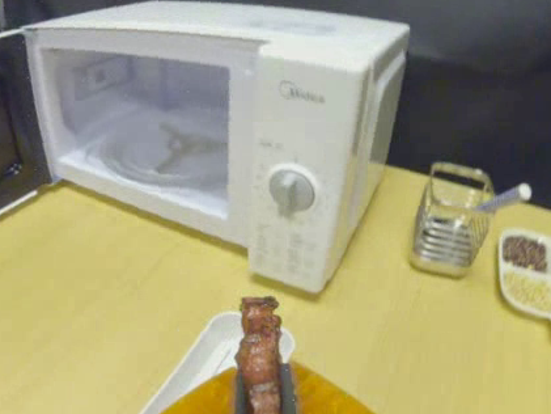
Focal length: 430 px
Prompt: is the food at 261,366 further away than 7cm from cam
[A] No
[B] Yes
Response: [B]

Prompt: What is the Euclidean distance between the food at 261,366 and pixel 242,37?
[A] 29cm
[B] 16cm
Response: [A]

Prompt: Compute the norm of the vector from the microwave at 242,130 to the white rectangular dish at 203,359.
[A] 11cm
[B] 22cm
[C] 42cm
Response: [B]

